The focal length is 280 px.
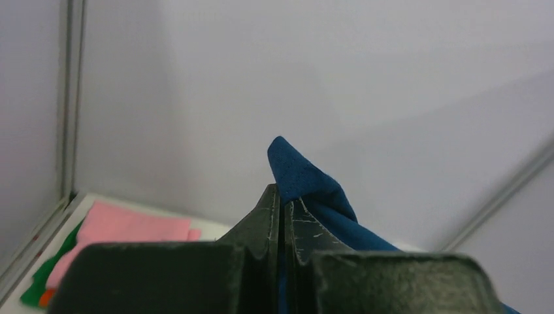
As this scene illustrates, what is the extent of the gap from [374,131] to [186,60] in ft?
1.603

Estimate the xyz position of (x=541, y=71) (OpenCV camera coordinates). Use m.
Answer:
(0.636, -0.209, 0.684)

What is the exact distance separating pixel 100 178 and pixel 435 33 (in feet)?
2.931

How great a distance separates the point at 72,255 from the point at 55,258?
96mm

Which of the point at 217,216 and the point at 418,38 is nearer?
the point at 418,38

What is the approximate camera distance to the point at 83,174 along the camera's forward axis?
28.99 inches

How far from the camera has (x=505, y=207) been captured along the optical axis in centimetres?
88.8

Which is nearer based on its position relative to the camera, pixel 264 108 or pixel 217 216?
pixel 264 108

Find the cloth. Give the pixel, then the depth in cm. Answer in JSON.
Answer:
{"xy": [307, 187], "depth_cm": 12.5}

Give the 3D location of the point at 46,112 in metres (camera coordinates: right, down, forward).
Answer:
(-0.469, -0.089, 0.555)

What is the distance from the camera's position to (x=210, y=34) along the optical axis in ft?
1.906

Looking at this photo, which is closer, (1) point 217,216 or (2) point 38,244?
(2) point 38,244

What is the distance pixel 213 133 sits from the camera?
2.308 feet

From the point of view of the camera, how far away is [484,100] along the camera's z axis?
2.335 ft

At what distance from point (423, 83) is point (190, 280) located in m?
0.757

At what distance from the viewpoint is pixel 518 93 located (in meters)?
0.709

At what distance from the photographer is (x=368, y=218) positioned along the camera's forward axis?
2.974 ft

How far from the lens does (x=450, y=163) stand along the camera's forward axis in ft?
2.673
